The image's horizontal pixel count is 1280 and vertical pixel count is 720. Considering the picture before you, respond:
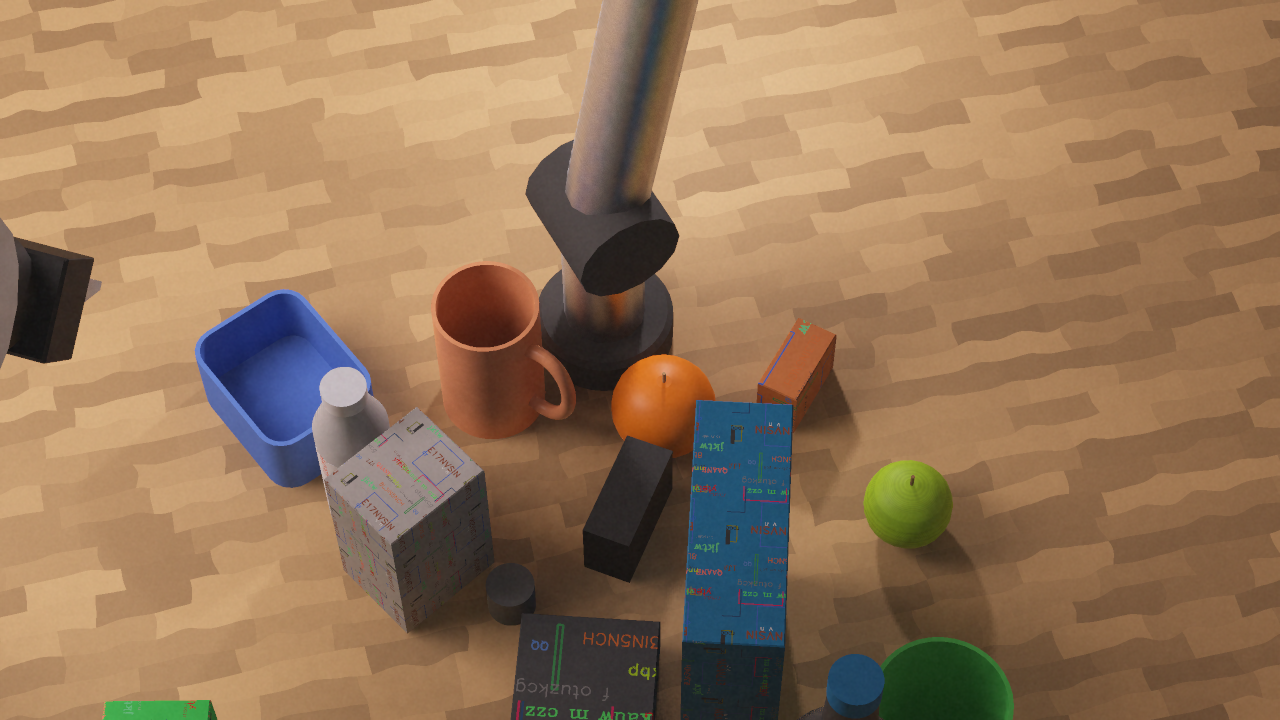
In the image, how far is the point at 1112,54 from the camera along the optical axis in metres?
1.970

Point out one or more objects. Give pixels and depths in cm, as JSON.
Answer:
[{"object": "block", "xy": [628, 509], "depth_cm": 169.9}, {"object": "box", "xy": [798, 369], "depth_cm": 176.6}]

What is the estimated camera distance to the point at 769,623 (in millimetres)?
1469

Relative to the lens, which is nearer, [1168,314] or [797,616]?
[797,616]

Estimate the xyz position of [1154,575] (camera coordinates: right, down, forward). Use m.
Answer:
(0.348, 0.146, 1.730)

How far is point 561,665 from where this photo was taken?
1656mm

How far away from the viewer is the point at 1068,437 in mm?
1788

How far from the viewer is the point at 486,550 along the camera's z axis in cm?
171.4

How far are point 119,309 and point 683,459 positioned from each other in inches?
16.74

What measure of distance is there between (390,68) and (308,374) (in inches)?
11.10

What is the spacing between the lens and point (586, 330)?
1.782m

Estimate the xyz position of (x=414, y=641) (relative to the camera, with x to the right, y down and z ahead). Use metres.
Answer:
(-0.150, 0.188, 1.706)

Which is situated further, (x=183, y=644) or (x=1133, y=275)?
(x=1133, y=275)

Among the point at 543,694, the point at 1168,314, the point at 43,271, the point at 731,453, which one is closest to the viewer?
the point at 43,271

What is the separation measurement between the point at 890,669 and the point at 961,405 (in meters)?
0.280

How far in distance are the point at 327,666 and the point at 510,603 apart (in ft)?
0.424

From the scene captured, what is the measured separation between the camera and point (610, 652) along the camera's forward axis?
166.0 centimetres

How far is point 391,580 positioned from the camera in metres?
1.654
